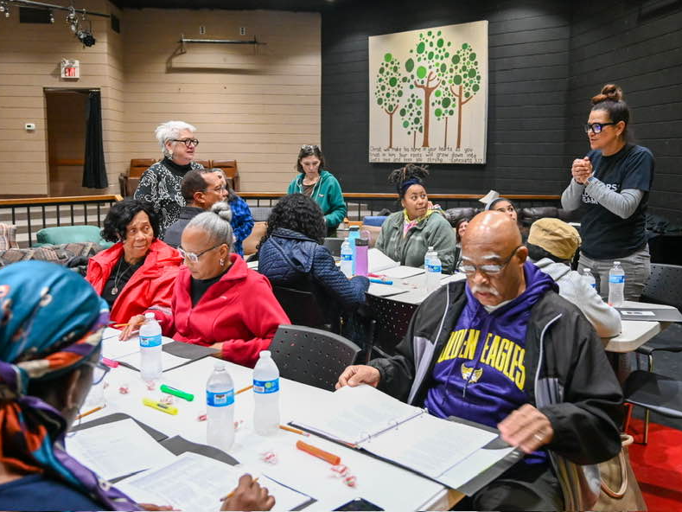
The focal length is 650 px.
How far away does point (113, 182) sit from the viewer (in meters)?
12.0

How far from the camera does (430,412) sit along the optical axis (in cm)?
214

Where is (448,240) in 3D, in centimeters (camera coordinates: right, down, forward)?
(77, -12, 468)

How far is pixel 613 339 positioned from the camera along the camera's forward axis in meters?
2.77

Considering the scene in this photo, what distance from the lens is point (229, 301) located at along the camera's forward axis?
2.82 meters

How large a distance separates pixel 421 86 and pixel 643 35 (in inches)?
151

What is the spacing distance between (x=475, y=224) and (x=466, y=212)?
7144 millimetres

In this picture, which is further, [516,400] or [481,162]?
[481,162]

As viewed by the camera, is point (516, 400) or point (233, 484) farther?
point (516, 400)

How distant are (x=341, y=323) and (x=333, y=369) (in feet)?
6.09

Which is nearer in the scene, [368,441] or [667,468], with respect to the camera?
[368,441]

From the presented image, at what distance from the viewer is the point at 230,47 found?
12.3m

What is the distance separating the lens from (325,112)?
1255cm

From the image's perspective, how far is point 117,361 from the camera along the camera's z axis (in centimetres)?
246

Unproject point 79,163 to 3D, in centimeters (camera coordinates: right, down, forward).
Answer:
(-557, -198, 1362)

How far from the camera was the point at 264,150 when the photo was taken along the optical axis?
12847 mm

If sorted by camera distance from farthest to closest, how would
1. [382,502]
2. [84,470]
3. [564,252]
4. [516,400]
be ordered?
[564,252], [516,400], [382,502], [84,470]

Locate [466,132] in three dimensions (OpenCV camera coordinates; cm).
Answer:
(208, -204, 1080)

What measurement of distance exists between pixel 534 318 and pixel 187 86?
38.0ft

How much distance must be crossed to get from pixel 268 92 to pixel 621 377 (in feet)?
34.6

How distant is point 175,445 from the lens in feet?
5.78

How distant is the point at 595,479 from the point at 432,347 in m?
0.61

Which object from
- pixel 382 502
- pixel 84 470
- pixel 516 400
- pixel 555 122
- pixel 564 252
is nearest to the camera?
pixel 84 470
